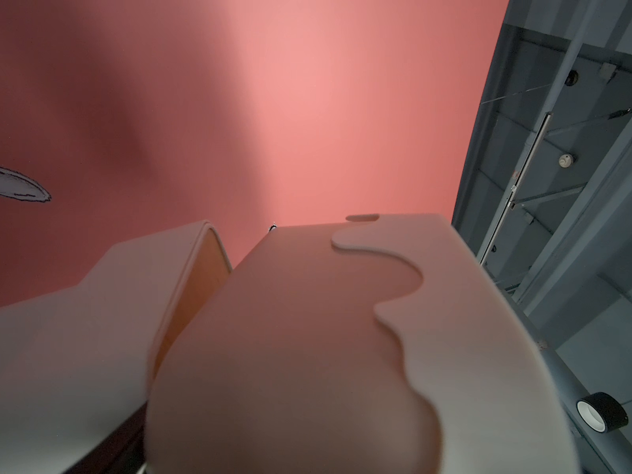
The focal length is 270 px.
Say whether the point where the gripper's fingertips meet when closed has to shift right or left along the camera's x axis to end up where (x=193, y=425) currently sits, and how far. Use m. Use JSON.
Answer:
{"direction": "left", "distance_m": 0.030}

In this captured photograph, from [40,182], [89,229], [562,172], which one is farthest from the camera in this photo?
[562,172]

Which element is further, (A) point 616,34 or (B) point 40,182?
(A) point 616,34

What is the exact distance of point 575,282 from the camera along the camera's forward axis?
215.0 centimetres

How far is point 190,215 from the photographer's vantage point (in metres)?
0.435

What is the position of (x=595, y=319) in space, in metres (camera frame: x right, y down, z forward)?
(2.406, 0.663, 2.244)

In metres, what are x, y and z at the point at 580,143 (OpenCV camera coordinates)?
(2.182, -0.720, 2.119)

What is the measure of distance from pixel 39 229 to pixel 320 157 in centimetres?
42.1

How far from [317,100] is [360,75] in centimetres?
6.9

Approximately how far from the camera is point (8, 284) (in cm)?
43.4

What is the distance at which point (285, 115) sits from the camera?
0.380 metres

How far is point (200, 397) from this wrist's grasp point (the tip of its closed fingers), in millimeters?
44

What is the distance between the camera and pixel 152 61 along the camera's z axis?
30.3cm

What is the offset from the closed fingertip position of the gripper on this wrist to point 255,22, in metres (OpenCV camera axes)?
(-0.072, -0.282, 0.208)

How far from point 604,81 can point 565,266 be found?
1.296 metres

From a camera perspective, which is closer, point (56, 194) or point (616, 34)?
point (56, 194)

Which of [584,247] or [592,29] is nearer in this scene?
[592,29]

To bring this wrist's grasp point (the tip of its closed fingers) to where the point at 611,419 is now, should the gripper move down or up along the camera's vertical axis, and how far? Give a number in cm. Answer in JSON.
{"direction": "down", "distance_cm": 87.7}

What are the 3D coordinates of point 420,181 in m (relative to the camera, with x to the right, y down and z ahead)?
(0.209, -0.103, 0.520)

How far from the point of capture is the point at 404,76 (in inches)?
15.24

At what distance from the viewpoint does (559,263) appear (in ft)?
6.646

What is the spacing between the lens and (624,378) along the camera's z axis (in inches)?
81.71

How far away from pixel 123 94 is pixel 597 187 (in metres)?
2.440

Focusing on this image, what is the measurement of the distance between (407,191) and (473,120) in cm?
15.8

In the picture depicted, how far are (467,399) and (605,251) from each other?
2.809m

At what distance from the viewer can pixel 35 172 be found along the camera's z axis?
0.344 meters

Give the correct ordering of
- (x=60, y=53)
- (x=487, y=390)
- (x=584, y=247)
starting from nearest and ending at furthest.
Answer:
(x=487, y=390)
(x=60, y=53)
(x=584, y=247)
